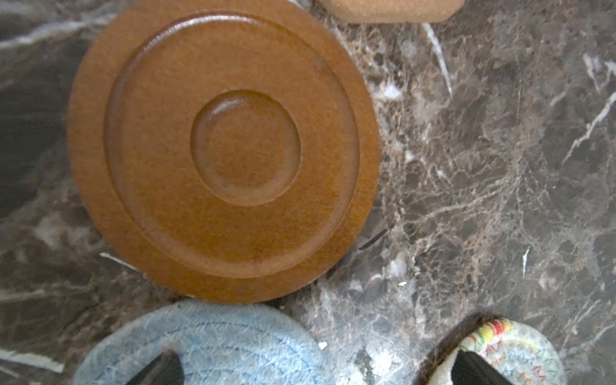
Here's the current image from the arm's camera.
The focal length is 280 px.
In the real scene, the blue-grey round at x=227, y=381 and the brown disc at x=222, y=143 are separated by 0.084 metres, point to point.
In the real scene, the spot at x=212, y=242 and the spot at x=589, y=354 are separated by 0.256 metres, point to point.
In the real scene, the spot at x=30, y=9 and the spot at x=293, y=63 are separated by 0.086 metres, point to point.
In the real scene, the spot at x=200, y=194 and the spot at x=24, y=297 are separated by 0.063 metres, point to point.
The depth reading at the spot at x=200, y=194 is 0.101 metres.
